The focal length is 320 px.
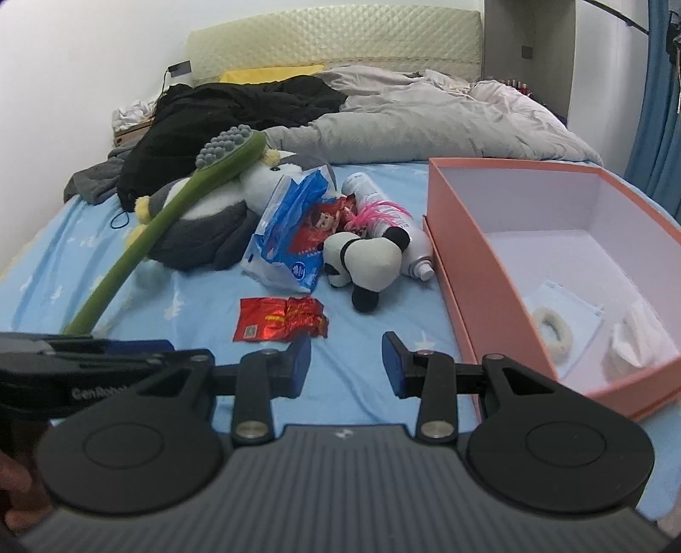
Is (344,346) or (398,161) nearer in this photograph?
(344,346)

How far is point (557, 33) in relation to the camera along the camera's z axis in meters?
1.18

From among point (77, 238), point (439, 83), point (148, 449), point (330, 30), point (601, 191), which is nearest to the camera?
point (148, 449)

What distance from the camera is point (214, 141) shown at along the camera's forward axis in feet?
1.35

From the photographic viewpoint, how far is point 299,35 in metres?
1.51

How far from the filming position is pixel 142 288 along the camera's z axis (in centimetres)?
38.4

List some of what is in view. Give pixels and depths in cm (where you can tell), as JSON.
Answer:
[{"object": "fluffy white ring", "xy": [551, 321]}, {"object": "pink box", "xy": [468, 272], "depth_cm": 26.4}]

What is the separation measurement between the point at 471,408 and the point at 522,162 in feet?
1.10

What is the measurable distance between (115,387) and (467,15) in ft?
7.27

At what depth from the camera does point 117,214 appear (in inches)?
22.88

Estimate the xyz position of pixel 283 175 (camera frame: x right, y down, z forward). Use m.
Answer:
(-0.083, -0.116, 0.402)

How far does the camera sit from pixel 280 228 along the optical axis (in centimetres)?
36.1

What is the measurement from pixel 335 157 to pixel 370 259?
15.41 inches

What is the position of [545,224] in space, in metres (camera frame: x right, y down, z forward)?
(0.316, -0.060, 0.428)

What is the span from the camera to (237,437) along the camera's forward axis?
0.05 meters

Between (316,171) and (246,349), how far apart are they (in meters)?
0.23

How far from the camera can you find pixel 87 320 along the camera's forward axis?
0.29 metres
